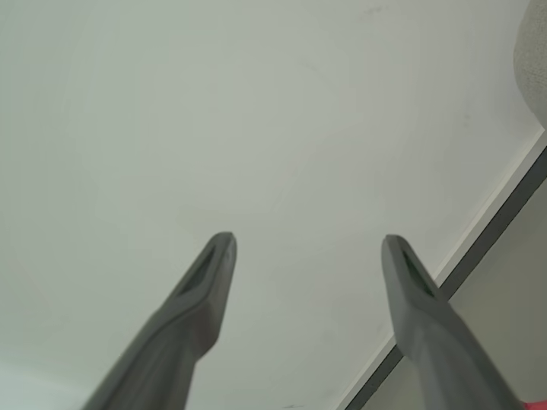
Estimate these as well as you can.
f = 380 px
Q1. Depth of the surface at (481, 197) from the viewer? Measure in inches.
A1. 26.1in.

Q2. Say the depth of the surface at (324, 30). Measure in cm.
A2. 56.0cm.

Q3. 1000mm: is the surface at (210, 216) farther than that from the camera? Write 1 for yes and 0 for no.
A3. 0

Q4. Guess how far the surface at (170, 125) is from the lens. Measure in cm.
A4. About 64.5cm.

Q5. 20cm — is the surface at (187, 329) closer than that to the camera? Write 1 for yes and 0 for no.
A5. 1

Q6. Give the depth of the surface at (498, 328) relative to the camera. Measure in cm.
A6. It's about 62.2cm away.

